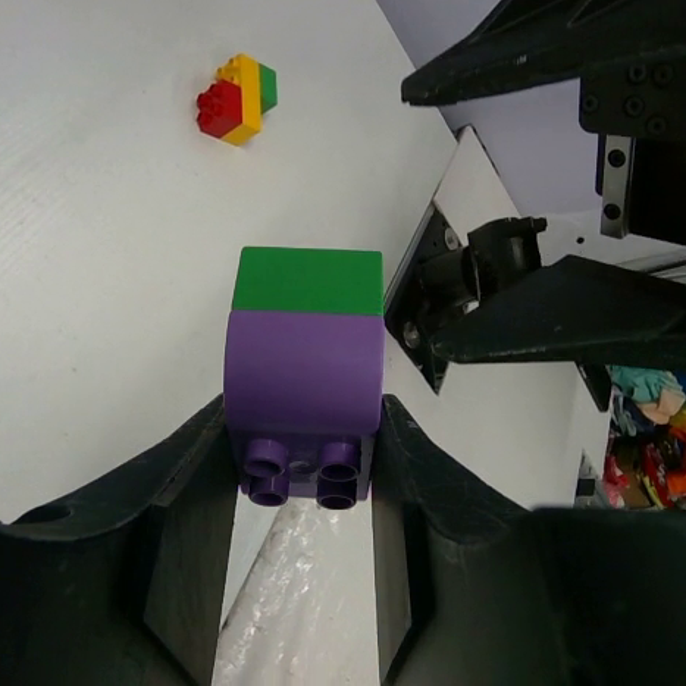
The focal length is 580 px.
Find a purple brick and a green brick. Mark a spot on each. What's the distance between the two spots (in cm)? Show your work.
Purple brick: at (303, 373), depth: about 11.1 cm
Green brick: at (279, 278), depth: about 12.1 cm
Difference across the image: about 2.0 cm
Depth difference = 12.1 - 11.1 = 1.0 cm
Straight-line distance = sqrt(difference across the image^2 + depth difference^2) = sqrt(2.0^2 + 1.0^2) = 2.2 cm
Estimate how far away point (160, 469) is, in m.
0.095
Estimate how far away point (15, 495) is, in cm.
31.7
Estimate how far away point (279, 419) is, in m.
0.113
